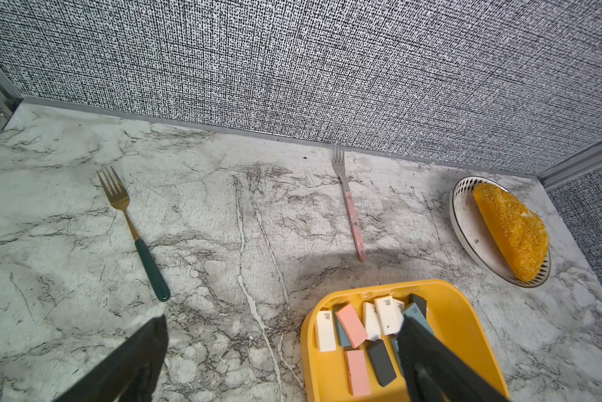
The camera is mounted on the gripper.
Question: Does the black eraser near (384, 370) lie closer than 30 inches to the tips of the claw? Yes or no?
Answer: Yes.

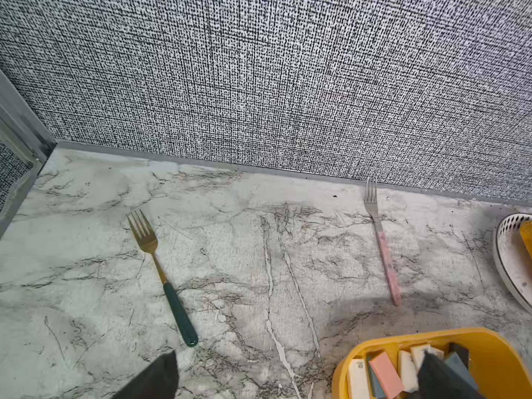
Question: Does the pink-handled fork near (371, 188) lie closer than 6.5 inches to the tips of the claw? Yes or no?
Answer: No.

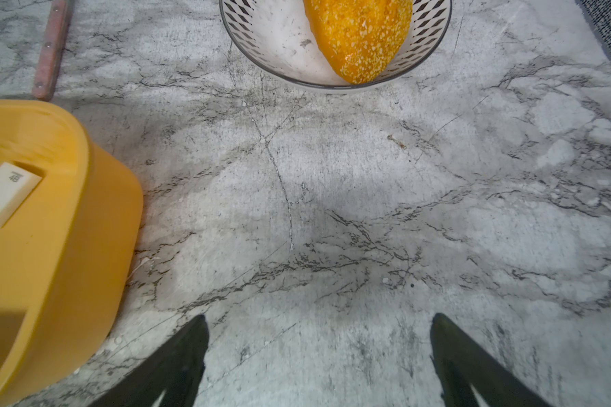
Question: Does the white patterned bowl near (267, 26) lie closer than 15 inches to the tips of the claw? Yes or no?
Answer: Yes.

